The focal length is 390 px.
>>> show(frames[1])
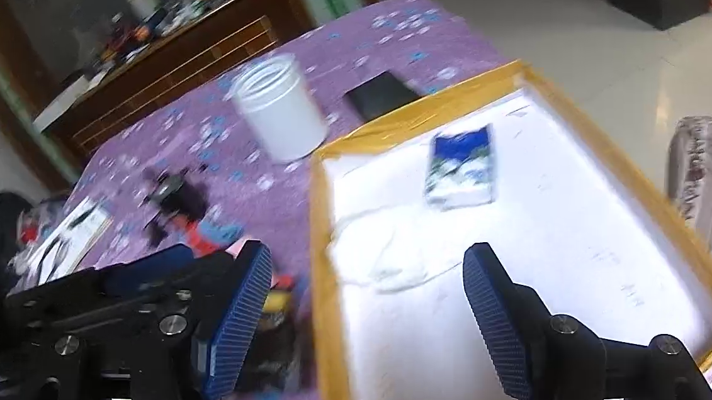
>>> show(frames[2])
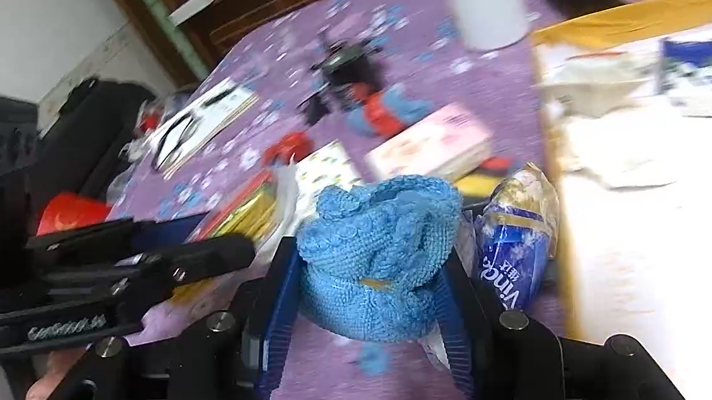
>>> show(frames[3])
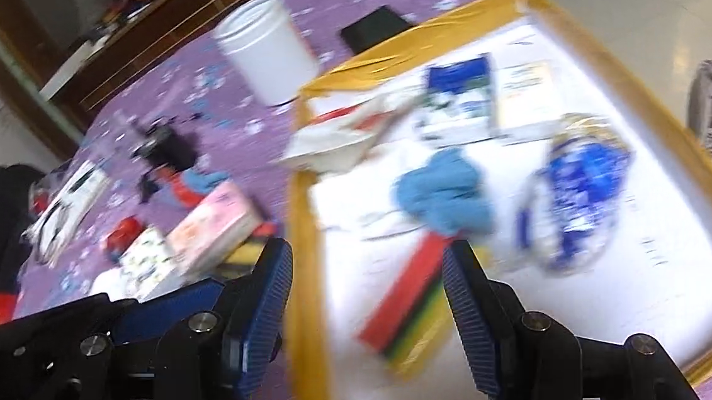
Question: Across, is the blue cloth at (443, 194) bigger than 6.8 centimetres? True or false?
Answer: false

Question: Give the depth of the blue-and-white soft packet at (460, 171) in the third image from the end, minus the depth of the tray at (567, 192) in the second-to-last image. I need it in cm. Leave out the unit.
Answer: 8.9

